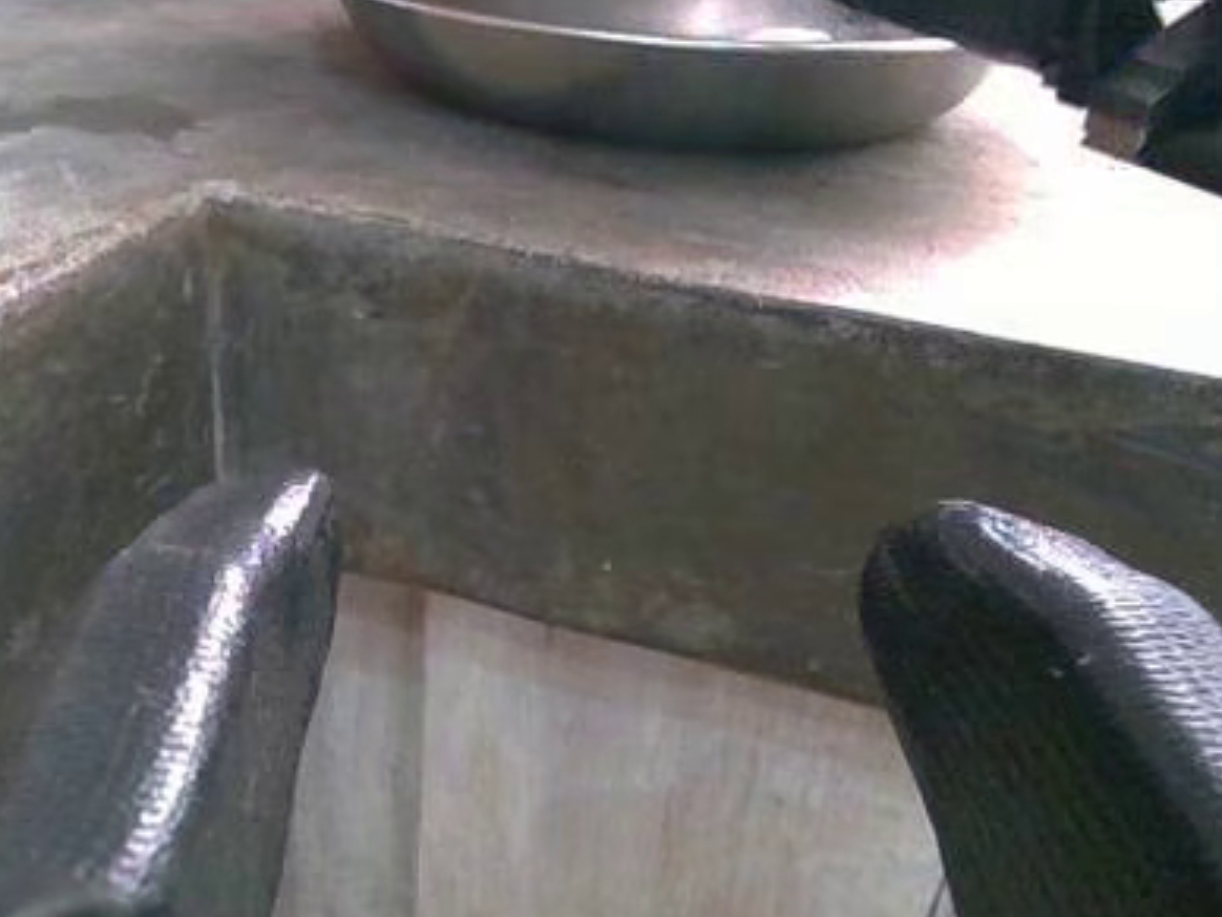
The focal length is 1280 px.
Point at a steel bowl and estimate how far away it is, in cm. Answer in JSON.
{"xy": [795, 89], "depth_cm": 25.6}
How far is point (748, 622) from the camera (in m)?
0.240
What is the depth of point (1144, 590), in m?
0.080
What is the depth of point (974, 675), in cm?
8.5
